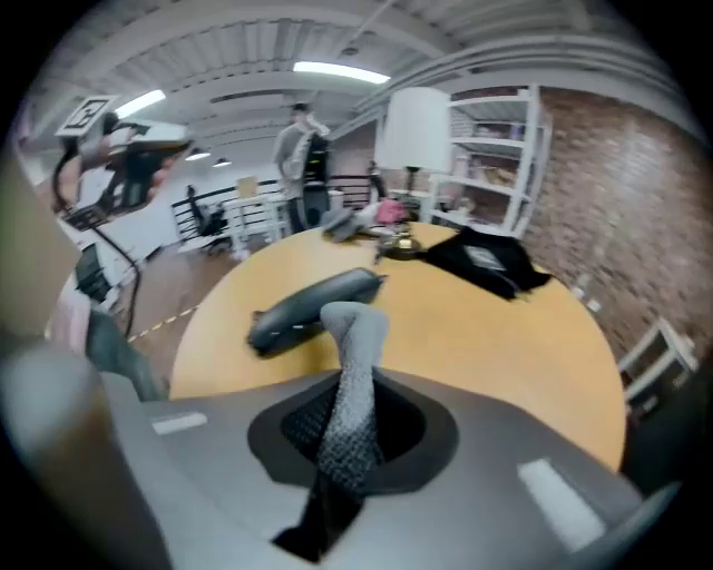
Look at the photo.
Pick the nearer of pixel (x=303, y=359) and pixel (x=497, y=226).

pixel (x=303, y=359)

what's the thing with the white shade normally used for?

lighting up a room

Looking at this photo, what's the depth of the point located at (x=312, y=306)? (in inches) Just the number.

8

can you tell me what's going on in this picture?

a wide fisheye view shows a gripper over a round wooden table with a lamp, a dark case and some black fabric on it, in a workspace with a brick wall and a person standing in the back.

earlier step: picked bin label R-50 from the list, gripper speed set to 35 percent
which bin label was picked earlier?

the bin label picked was R-50.

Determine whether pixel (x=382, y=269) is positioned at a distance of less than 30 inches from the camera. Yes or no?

yes

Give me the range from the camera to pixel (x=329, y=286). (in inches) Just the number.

8

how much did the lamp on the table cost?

i can't tell its price from a photo.

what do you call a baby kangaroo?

a joey

